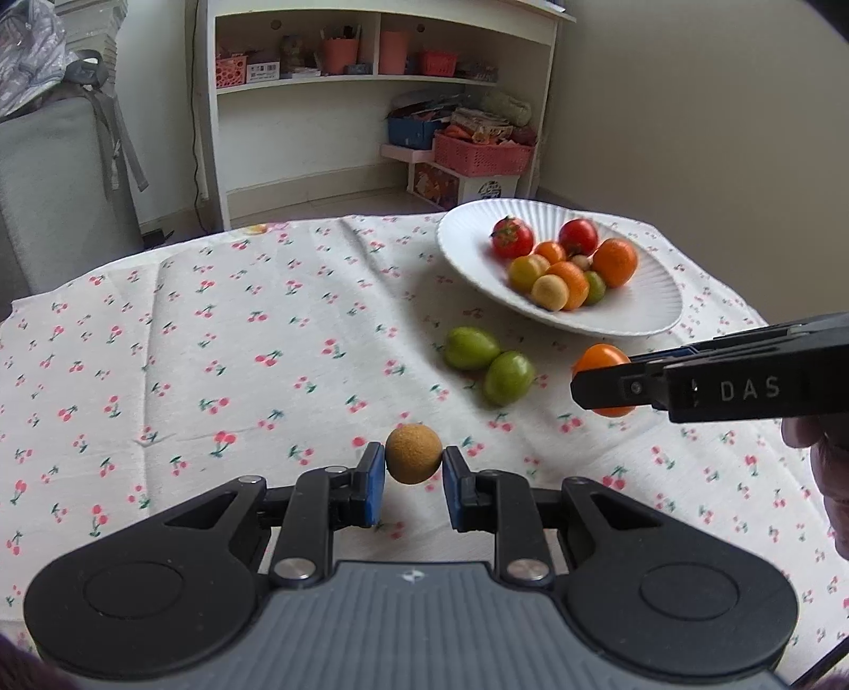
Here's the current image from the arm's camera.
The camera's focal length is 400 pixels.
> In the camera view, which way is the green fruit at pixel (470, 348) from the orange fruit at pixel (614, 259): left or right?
left
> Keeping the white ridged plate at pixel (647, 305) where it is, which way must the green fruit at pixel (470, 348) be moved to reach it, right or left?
right
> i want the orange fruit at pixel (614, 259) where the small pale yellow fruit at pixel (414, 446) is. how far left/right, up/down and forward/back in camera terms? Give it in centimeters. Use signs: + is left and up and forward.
[16.5, -11.6, -13.7]
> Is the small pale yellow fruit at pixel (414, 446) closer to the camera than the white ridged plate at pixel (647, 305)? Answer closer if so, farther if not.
closer
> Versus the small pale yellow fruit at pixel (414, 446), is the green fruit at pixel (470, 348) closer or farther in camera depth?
farther
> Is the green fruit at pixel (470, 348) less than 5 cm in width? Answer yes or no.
yes
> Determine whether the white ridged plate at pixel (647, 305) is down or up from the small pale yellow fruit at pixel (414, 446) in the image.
up
